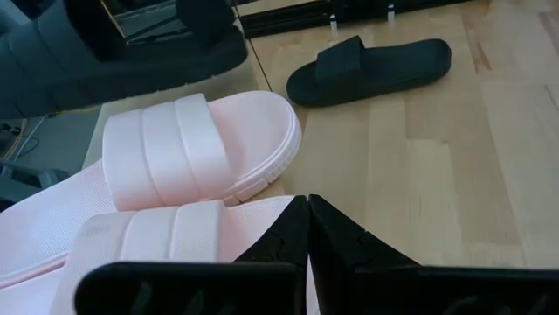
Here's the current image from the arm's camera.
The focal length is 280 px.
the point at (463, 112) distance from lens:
362mm
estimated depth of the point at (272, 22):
624mm
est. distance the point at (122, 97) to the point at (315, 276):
226mm
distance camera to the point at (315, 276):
88mm
